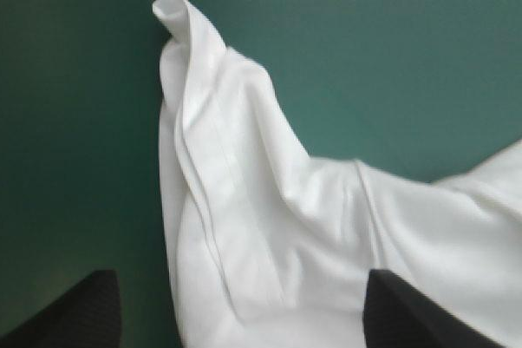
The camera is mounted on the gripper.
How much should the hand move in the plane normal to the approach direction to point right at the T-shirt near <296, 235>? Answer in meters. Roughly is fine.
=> 0.03 m to the right / 0.04 m down.
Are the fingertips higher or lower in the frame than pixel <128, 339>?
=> Higher.
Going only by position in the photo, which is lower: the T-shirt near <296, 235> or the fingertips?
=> The fingertips.
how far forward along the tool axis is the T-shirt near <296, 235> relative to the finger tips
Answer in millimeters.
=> 112 mm.
